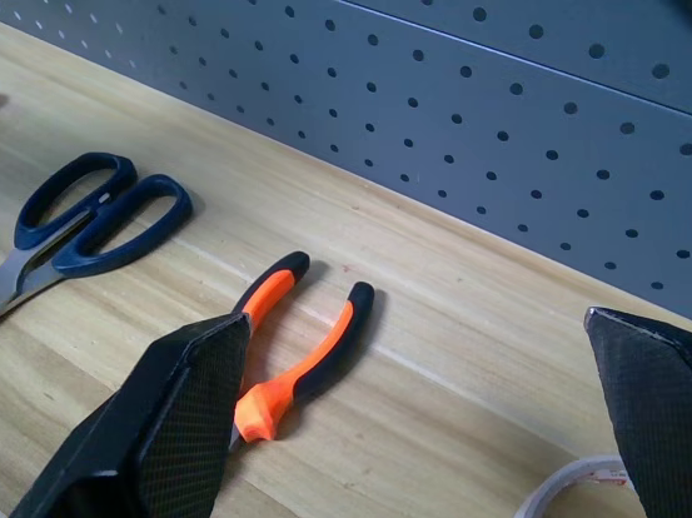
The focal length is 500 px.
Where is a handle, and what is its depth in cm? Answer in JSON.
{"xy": [30, 234], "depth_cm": 25.6}
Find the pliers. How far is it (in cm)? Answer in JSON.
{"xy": [260, 407], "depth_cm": 19.1}
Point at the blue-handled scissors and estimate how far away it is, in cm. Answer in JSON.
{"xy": [101, 213], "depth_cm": 26.8}
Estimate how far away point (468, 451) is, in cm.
20.1
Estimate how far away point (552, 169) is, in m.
0.230
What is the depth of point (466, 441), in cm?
20.4
